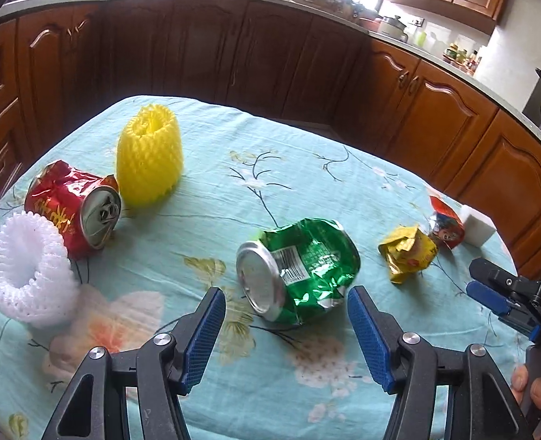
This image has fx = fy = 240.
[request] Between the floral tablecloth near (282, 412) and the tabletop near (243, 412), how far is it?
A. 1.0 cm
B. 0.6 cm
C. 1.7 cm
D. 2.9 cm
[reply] D
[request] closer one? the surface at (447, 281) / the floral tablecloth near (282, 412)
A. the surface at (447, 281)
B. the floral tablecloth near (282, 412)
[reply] B
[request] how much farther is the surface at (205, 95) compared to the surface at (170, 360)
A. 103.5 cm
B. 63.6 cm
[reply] A
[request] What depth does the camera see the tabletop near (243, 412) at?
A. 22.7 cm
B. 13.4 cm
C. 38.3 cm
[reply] B
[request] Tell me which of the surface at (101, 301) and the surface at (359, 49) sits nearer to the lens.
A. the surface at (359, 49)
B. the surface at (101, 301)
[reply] B
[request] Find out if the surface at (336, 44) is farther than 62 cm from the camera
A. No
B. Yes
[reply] B
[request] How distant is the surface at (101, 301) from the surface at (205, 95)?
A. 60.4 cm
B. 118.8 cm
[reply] B
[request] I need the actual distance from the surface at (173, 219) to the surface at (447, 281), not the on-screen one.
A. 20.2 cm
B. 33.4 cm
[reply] B
